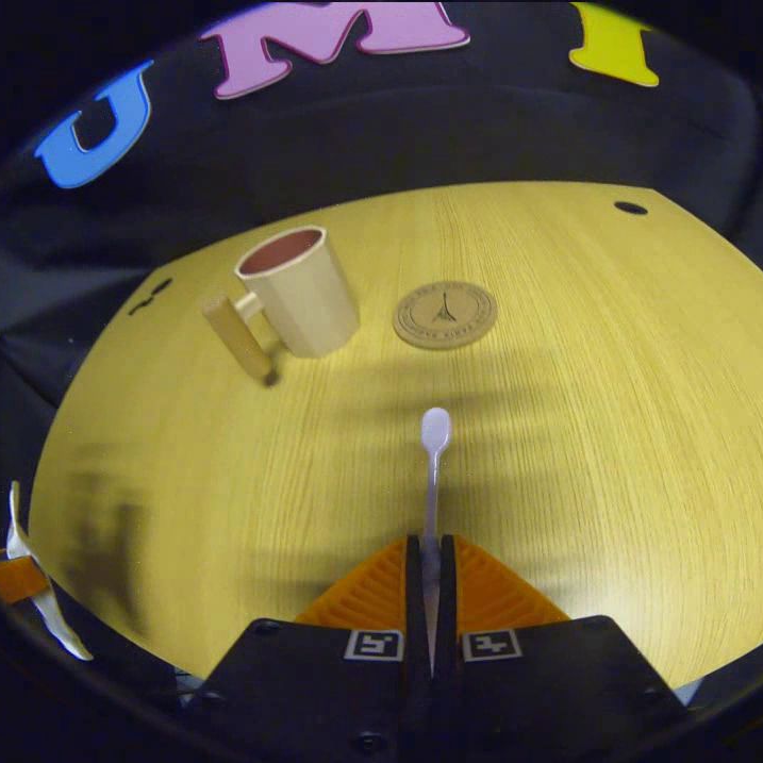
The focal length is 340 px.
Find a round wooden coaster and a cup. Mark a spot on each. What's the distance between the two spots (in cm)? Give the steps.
Round wooden coaster: at (445, 312), depth ≈ 28.2 cm
Cup: at (289, 272), depth ≈ 20.7 cm
Offset in the image plane ≈ 11.1 cm
Depth offset = 28.2 − 20.7 = 7.5 cm
Total distance = √(offset in the image plane² + depth offset²) = √(11.1² + 7.5²) = 13.4 cm
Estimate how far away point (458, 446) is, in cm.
20.9
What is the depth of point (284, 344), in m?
0.27
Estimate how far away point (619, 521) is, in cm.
15.8
